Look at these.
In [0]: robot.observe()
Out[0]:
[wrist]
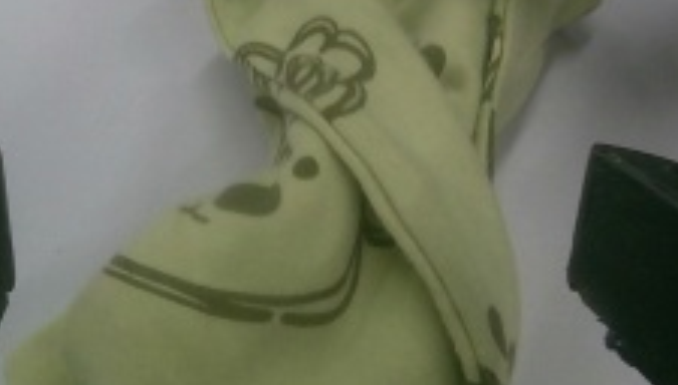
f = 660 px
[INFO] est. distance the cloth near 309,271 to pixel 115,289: 0.034 meters
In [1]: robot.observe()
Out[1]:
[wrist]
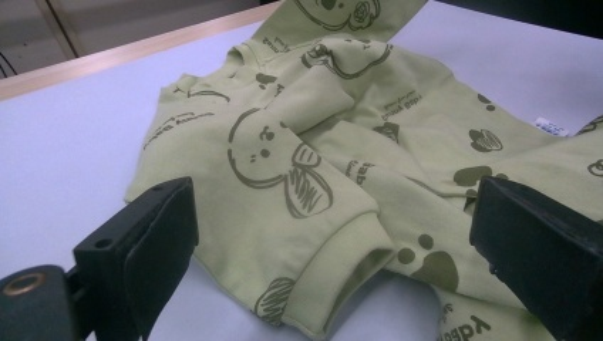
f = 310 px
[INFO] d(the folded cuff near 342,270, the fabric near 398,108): 0.173 meters
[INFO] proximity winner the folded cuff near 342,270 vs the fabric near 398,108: The folded cuff
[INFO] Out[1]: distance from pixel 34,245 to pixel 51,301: 0.161 meters
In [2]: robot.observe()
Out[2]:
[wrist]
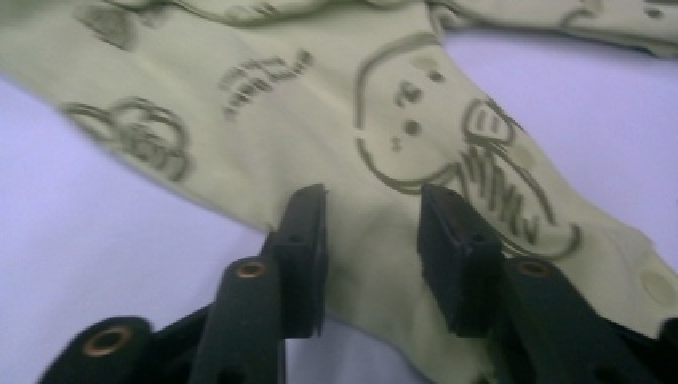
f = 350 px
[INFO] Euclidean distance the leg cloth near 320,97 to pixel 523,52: 0.109 meters
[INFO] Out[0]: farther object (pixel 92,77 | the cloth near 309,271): Pixel 92,77
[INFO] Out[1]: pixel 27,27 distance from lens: 1.040 meters
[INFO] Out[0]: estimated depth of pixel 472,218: 0.130 meters
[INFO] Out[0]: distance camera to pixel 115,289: 0.110 meters
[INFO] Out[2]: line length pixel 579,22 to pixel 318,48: 0.132 meters
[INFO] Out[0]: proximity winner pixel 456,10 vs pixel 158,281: Pixel 158,281
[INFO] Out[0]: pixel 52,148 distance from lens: 0.174 meters
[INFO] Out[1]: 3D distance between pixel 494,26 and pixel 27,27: 1.374 meters
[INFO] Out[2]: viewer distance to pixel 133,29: 0.154 meters
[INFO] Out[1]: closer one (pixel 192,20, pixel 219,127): Pixel 219,127
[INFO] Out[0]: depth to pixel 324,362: 0.119 meters
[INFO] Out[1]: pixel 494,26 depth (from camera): 0.411 meters
